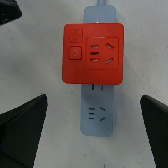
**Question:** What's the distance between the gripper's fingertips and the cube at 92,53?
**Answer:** 4.3 cm

